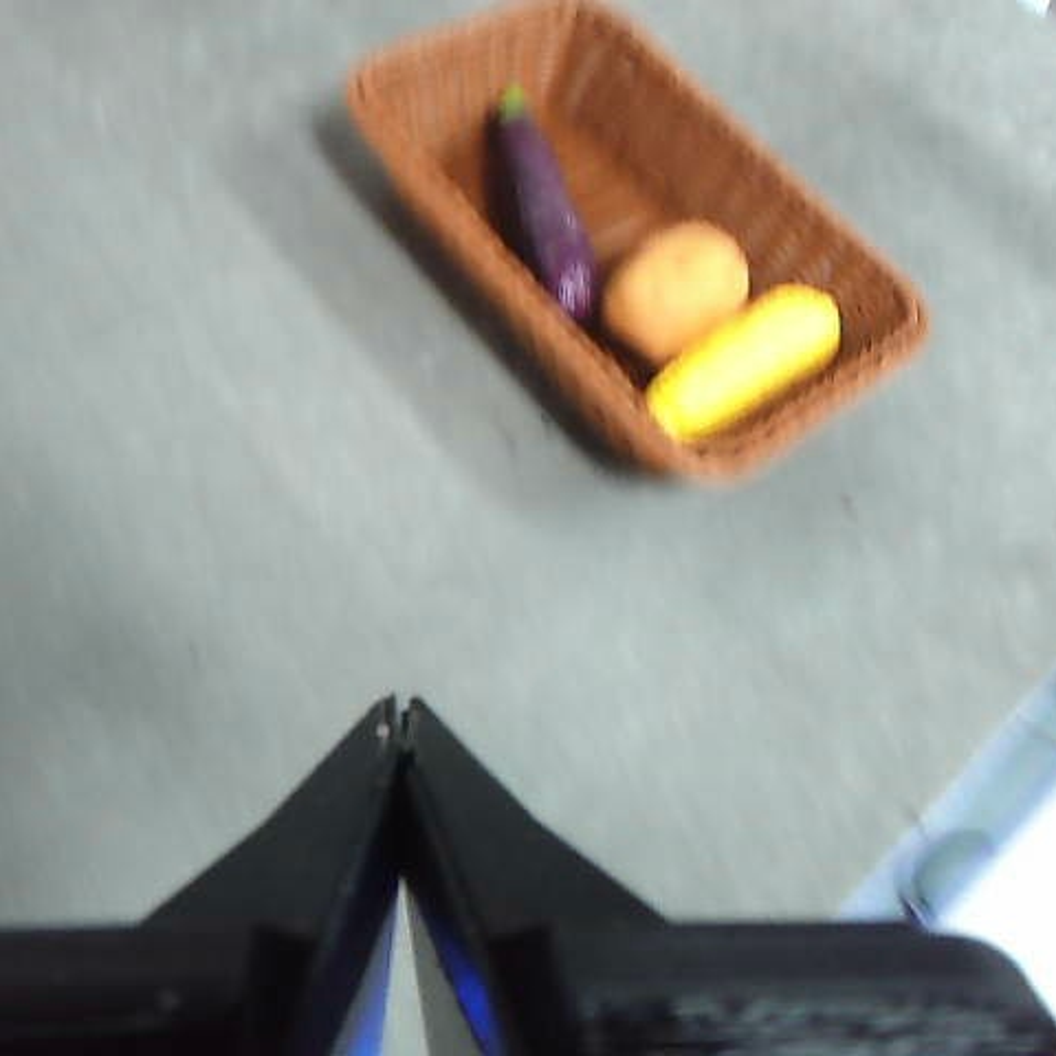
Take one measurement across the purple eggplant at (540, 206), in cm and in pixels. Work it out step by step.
Real size ≈ 3.4 cm
Edge pixels: (509, 219), (568, 195)
Size in pixels = √((568 − 509)² + (219 − 195)²) = 64 px
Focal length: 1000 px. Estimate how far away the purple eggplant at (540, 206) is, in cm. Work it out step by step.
Distance from the camera = focal length × real size / size in pixels = 1000 × 3.4 / 64 = 53.1 cm
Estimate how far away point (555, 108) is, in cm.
63.4
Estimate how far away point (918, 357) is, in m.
0.59
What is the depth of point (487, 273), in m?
0.49
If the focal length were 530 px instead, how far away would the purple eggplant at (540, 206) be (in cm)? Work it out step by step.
Distance from the camera = focal length × real size / size in pixels = 530 × 3.4 / 64 = 28.2 cm
